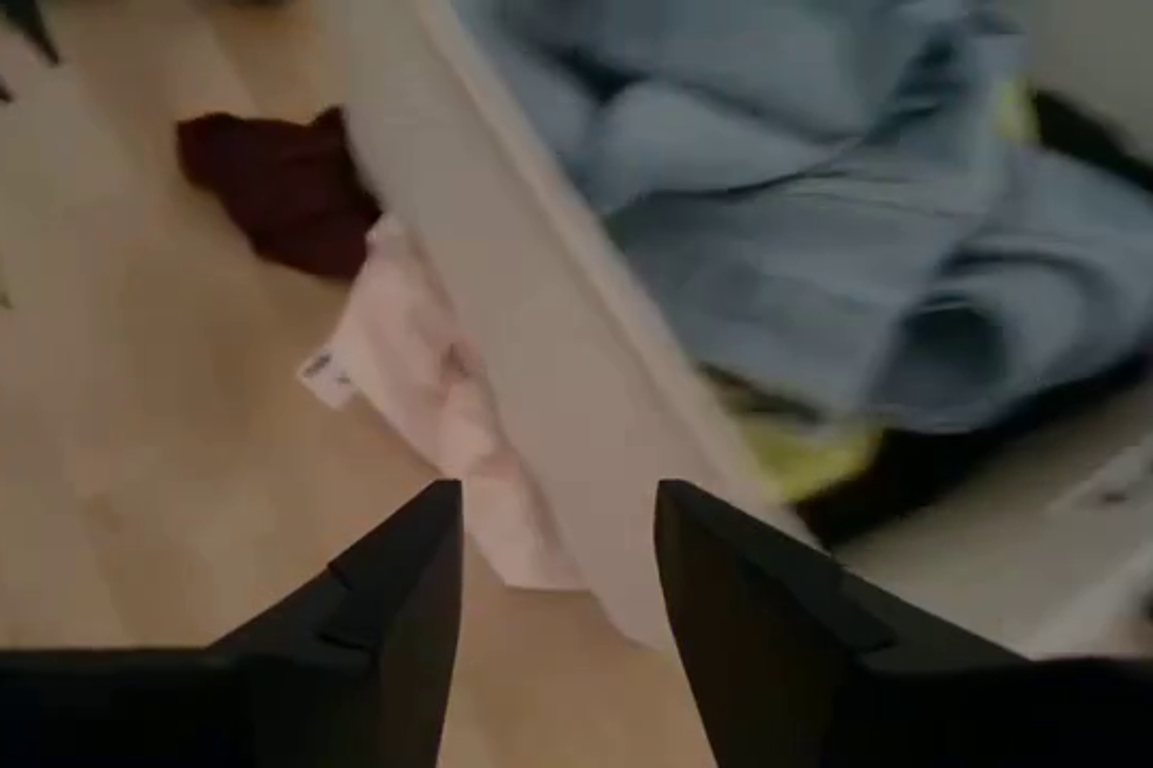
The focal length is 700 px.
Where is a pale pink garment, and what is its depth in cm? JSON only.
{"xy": [404, 352], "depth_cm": 34.2}
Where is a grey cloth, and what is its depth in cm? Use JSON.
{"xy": [889, 264], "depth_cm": 21.4}
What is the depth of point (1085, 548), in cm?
16.9
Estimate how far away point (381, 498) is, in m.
0.367
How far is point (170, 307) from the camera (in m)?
0.403
